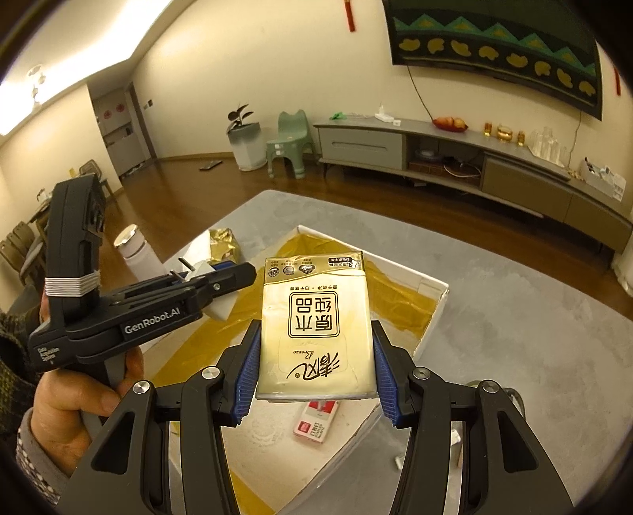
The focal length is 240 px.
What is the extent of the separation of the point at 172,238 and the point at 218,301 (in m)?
1.737

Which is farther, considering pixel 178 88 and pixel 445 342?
pixel 178 88

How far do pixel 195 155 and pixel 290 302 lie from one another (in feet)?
13.126

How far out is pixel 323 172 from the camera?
70.02 inches

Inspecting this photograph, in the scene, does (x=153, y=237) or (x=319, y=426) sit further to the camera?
(x=153, y=237)

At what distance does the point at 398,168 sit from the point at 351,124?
409 mm

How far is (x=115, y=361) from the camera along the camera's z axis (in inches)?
4.45

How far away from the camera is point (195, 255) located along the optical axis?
1.500 ft

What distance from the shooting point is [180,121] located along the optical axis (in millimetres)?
2862

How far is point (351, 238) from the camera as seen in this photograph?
506 millimetres

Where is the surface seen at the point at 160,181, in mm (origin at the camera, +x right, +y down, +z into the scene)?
(-2221, -1176, 2895)

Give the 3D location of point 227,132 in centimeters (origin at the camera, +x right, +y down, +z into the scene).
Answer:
(-81.7, -123.7, 198.2)

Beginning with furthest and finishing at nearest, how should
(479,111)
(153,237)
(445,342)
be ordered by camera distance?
1. (153,237)
2. (479,111)
3. (445,342)

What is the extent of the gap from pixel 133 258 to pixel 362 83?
1.756 m

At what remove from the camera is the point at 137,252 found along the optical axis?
1.207 feet

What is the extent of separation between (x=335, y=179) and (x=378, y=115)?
1.936 ft

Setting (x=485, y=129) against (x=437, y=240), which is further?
(x=485, y=129)

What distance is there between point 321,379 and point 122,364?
0.137m

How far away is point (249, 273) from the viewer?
0.615 feet

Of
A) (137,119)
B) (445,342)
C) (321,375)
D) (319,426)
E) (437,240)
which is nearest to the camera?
(321,375)

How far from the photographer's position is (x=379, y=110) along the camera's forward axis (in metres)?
1.442

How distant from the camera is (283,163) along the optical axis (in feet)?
7.028

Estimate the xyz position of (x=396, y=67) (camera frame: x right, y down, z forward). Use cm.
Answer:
(54.9, -128.2, 115.7)
